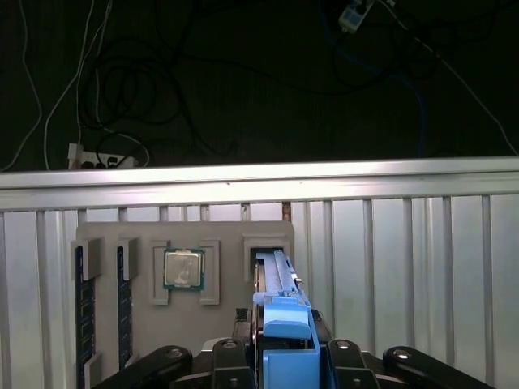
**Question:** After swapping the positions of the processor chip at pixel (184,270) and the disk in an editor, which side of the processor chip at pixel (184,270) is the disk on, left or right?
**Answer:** left

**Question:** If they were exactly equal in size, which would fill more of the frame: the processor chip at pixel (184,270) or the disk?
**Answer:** the disk

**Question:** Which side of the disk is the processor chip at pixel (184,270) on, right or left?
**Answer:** left

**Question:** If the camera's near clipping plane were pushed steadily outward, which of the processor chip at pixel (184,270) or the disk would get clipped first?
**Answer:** the disk

